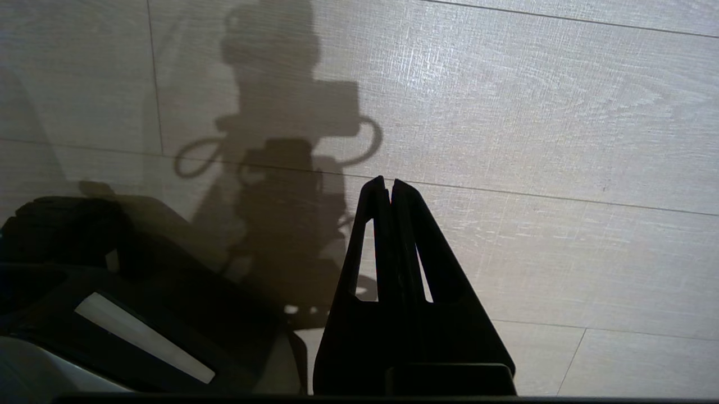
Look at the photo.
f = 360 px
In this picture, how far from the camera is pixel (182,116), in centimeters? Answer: 42.1 centimeters
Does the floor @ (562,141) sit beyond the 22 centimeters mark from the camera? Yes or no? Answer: yes
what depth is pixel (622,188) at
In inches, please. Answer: 18.0 inches
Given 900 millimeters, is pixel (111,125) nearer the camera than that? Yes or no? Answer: yes
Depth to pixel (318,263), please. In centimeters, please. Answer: 49.9 centimeters
